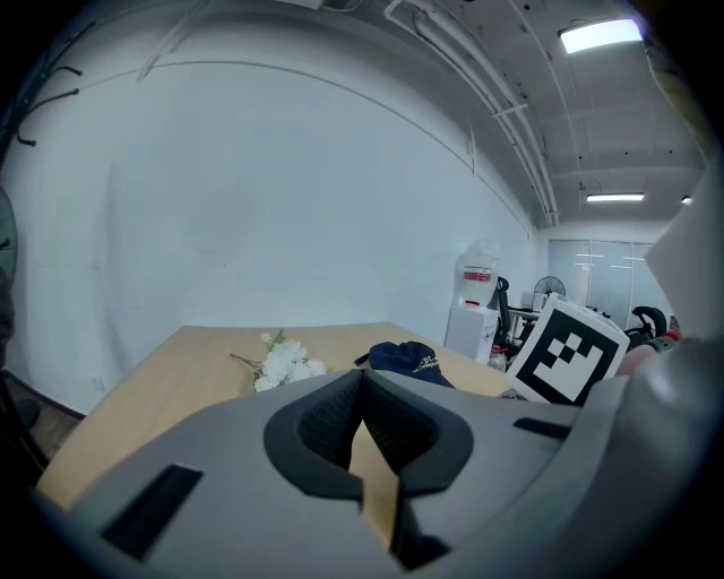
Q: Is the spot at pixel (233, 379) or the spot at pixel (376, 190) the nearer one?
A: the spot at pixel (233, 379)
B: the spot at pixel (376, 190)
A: A
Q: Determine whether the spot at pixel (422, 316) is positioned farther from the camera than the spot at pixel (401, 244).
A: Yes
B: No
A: A
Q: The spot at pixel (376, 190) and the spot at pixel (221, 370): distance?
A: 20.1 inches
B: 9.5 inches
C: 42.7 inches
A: C
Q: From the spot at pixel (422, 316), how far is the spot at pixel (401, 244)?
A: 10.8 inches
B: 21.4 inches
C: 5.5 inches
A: B
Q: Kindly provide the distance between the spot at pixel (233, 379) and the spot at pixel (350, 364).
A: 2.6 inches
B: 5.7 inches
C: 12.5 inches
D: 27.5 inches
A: C
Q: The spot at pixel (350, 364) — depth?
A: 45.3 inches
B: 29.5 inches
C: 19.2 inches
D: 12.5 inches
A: C
